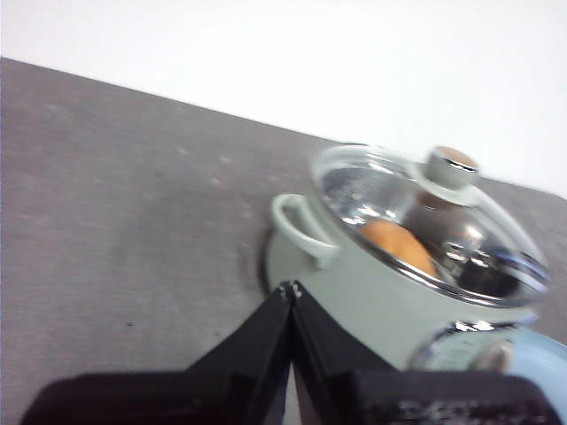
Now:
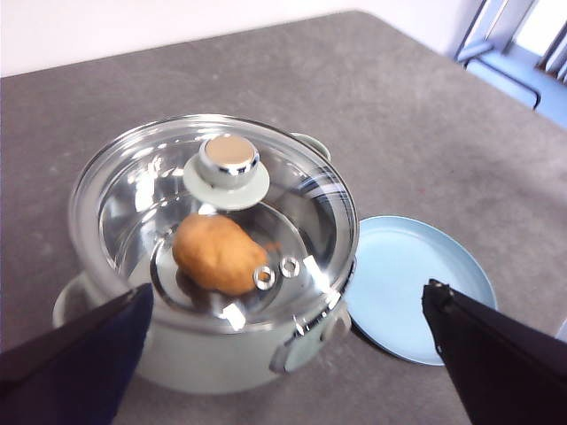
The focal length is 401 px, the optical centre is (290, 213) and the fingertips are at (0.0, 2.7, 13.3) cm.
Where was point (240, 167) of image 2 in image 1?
[464, 167]
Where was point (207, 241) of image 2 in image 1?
[393, 235]
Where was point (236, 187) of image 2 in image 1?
[448, 186]
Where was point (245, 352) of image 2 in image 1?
[403, 309]
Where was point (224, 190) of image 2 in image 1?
[438, 185]
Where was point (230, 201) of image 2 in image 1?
[439, 192]
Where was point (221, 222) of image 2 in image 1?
[406, 232]
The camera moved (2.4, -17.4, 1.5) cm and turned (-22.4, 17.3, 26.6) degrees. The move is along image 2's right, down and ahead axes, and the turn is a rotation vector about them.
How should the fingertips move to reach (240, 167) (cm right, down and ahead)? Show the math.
Same point in image 1: (464, 167)
Lens distortion: small
With the camera's turn undone = (464, 167) rotated by (22.4, -17.3, -26.6) degrees = (273, -49)
Parallax in y = -49 − 167 = -216 px
Pixels from centre = -49 − 213 = -262 px
Depth = (focal length × move down − pixels from centre × move ahead) / parallax = (401 × (-17.4) − (-262) × 1.5) / (-216) = (-6977.4 − (-393)) / (-216) = -6584.4 / (-216) = 30.5 cm
Right of the camera = (x − centre x) × depth / focal length = (240 − 290) × 30.5 / 401 = -3.8 cm
Down from the camera = (y − centre y) × depth / focal length = (167 − 213) × 30.5 / 401 = -3.5 cm
From the fingertips = (right, down, depth) − fingertips = (-3.8, -3.5, 30.5) − (0.0, 2.7, 13.3) = (-3.8, -6.2, 17.2) cm
Is that point where the fingertips would close? no
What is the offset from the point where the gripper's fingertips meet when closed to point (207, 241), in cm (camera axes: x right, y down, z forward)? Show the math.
Same point in image 1: (393, 235)
Lens distortion: small
With the camera's turn undone = (393, 235) rotated by (22.4, -17.3, -26.6) degrees = (237, 56)
Parallax in y = 56 − 241 = -185 px
Pixels from centre = 56 − 213 = -157 px
Depth = (focal length × move down − pixels from centre × move ahead) / parallax = (401 × (-17.4) − (-157) × 1.5) / (-185) = (-6977.4 − (-235.5)) / (-185) = -6741.9 / (-185) = 36.4 cm
Right of the camera = (x − centre x) × depth / focal length = (207 − 290) × 36.4 / 401 = -7.5 cm
Down from the camera = (y − centre y) × depth / focal length = (241 − 213) × 36.4 / 401 = 2.5 cm
From the fingertips = (right, down, depth) − fingertips = (-7.5, 2.5, 36.4) − (0.0, 2.7, 13.3) = (-7.5, -0.2, 23.1) cm
Is that point where the fingertips would close? no
